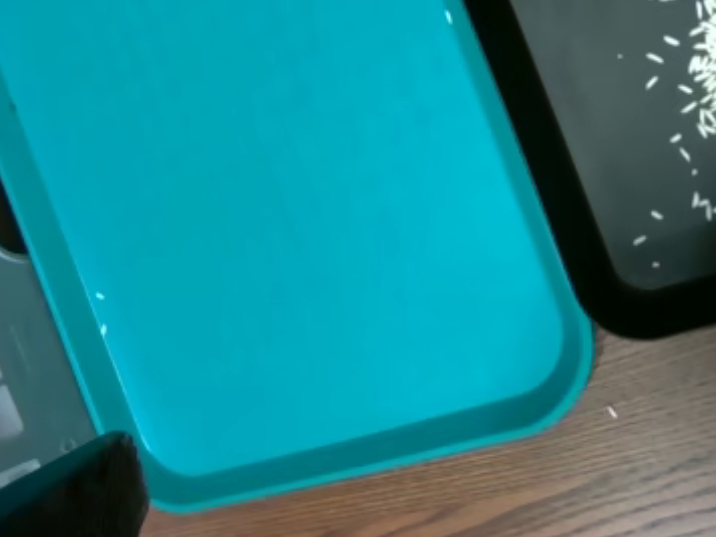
How far back from the lens is the point at (706, 105)?
a: 239 millimeters
b: 113 millimeters
c: 164 millimeters
a: 239 millimeters
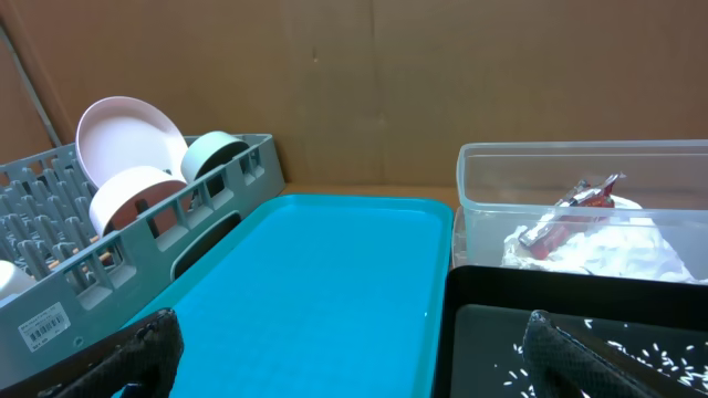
How far back from the lens is the point at (517, 32)?
a: 956 millimeters
b: 493 millimeters
c: 254 millimeters
b: 493 millimeters
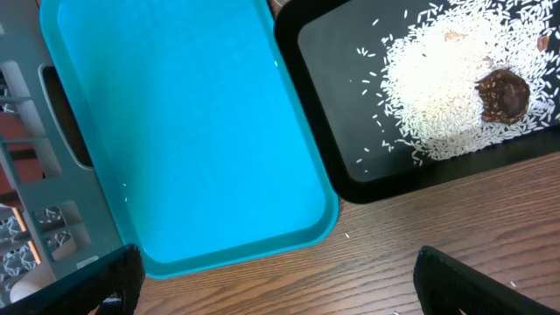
How far back from the lens is the point at (77, 30)?
a: 739 millimeters
b: 379 millimeters
c: 194 millimeters
b: 379 millimeters
